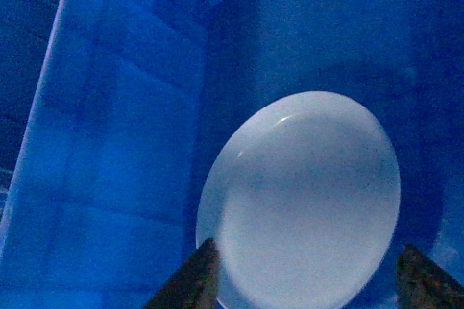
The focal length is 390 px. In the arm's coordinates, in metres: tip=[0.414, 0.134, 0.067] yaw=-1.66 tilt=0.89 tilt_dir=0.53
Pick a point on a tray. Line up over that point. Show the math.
Tray: pixel (298, 208)
Where the gripper would land: (454, 237)
Error right in the image: about -0.118 m
Error up in the image: about 0.021 m
Image right, in the arm's axes = (cos(yaw), sin(yaw)) = (cos(-1.66), sin(-1.66)) = (-0.089, -0.996)
Image up, in the arm's axes = (-sin(yaw), cos(yaw)) = (0.996, -0.089)
Move = error right * image right + error up * image up = -0.118 * (-0.089, -0.996) + 0.021 * (0.996, -0.089) = (0.031, 0.116) m
Target = tip + move = (0.414, 0.134) + (0.031, 0.116) = (0.445, 0.250) m
Length of the move = sqrt(0.031^2 + 0.116^2) = 0.120 m
Lined up before moving (within 0.02 m)? 0.120 >= 0.02, so no
